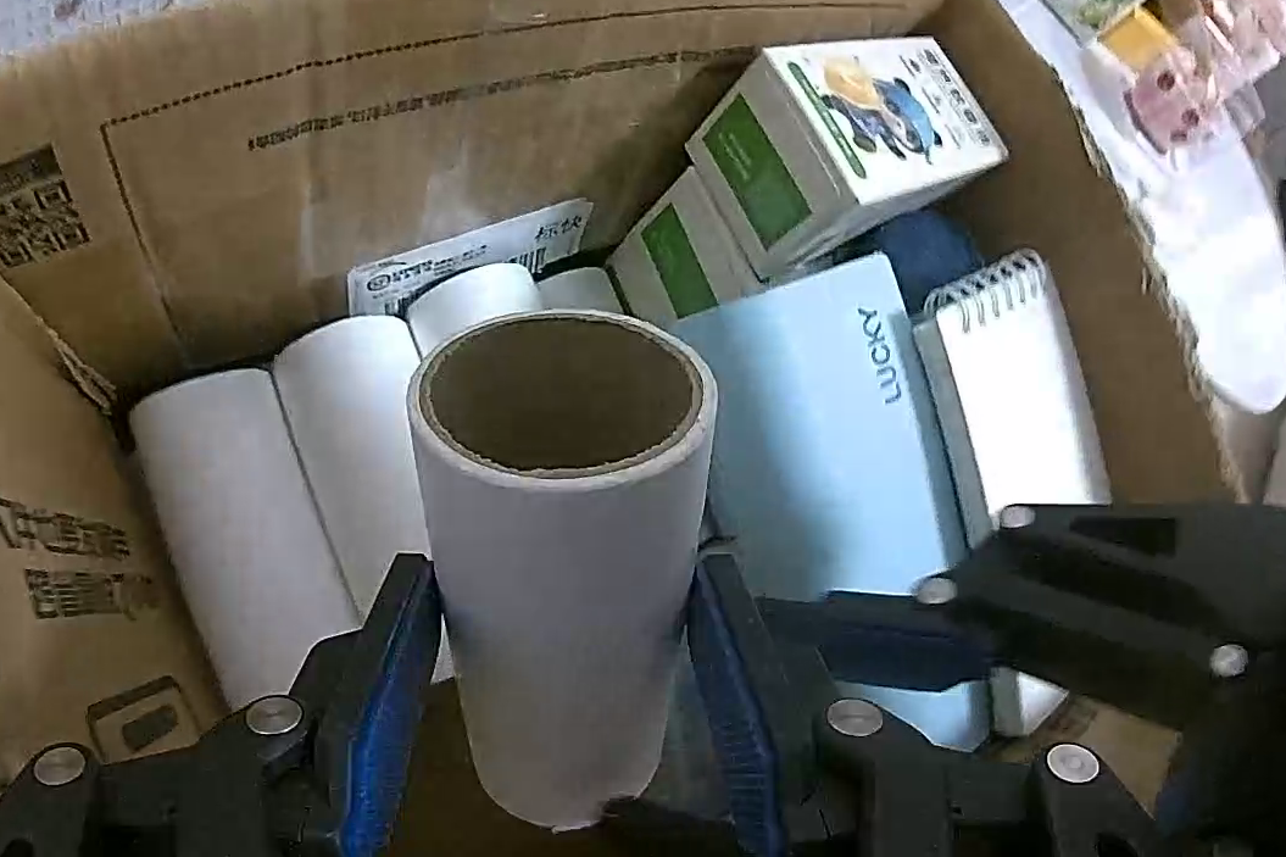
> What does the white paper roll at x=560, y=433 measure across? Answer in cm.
roughly 3.7 centimeters
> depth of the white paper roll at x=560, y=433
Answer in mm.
Roughly 127 millimeters from the viewpoint.
